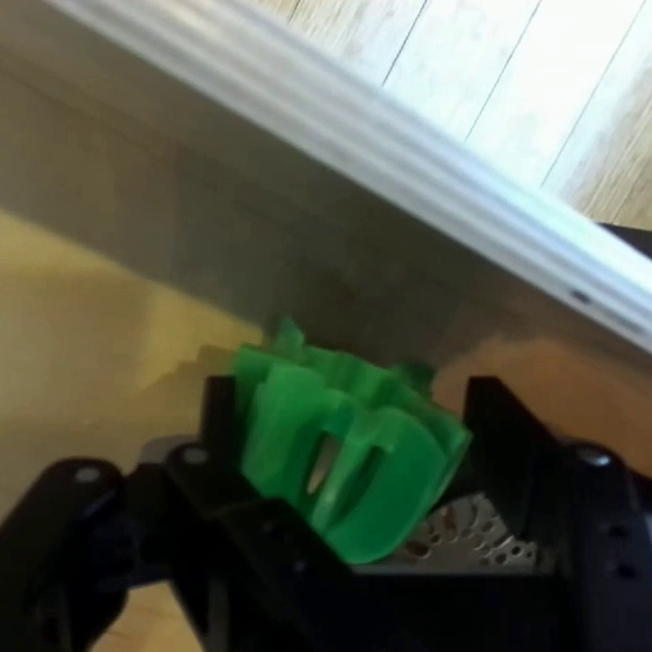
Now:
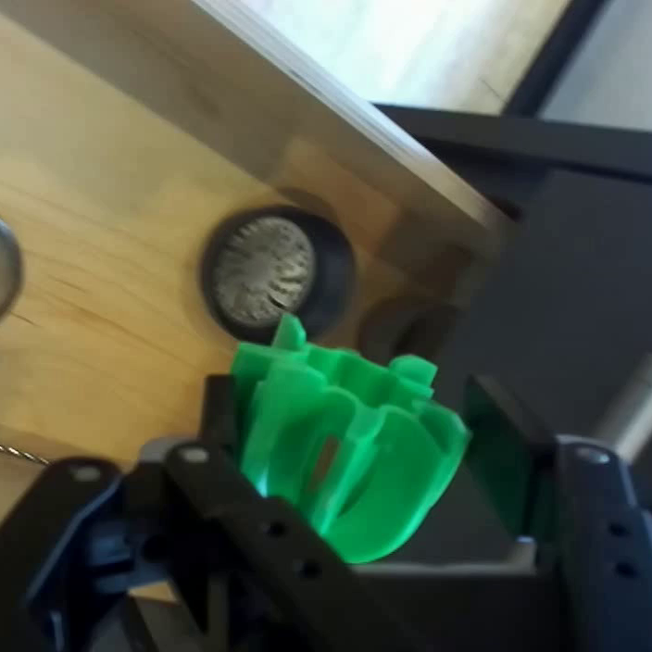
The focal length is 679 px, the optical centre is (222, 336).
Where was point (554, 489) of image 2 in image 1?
on the gripper
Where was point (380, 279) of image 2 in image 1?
hidden
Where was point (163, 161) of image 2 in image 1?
hidden
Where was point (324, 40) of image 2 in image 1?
[469, 103]
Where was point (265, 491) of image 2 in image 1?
moved
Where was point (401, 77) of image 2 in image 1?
[567, 139]
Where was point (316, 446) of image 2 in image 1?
moved
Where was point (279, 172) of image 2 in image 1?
hidden
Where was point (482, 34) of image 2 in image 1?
out of view
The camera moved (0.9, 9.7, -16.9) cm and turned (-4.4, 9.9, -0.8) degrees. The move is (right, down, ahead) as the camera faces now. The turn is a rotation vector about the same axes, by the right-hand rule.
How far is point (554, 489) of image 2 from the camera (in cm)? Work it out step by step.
Same point in image 1: it moves with the camera, so can't triangulate
Estimated depth ~ 11.3 cm
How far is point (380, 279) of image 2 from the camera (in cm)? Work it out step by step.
Same point in image 1: hidden, so can't triangulate
Estimated depth ~ 46.1 cm
